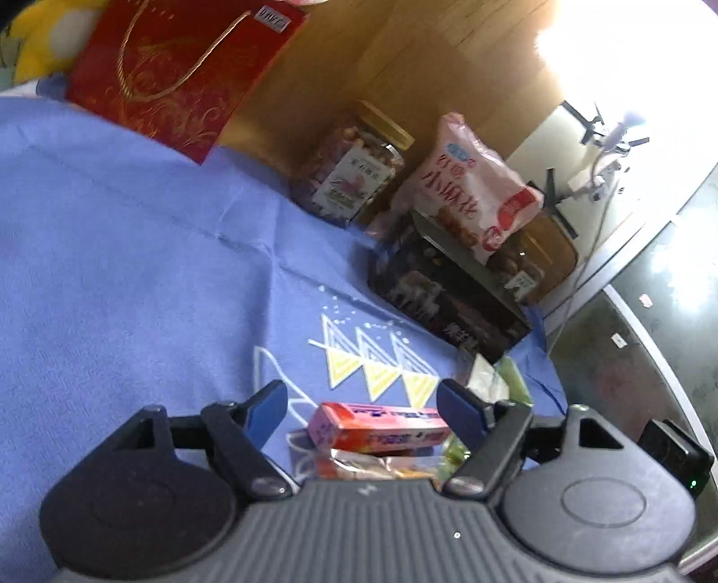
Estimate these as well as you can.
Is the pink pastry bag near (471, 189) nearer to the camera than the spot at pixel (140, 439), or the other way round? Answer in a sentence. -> For the spot at pixel (140, 439) versus the pink pastry bag near (471, 189), closer to the camera is the spot at pixel (140, 439).
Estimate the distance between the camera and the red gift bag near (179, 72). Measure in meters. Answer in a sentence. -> Measured from the camera, the red gift bag near (179, 72) is 0.230 meters away.
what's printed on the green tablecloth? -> the cloth is blue, with white and yellow triangles
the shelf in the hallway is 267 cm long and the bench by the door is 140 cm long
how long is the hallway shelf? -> the hallway shelf is 267 cm long.
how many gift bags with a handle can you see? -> just one
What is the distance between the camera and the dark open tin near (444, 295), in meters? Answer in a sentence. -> From the viewpoint of this photo, the dark open tin near (444, 295) is 0.372 meters away.
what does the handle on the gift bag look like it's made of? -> it looks like twisted cord or rope.
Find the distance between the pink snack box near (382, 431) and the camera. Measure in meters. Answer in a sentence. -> By my estimate, the pink snack box near (382, 431) is 0.191 meters from the camera.
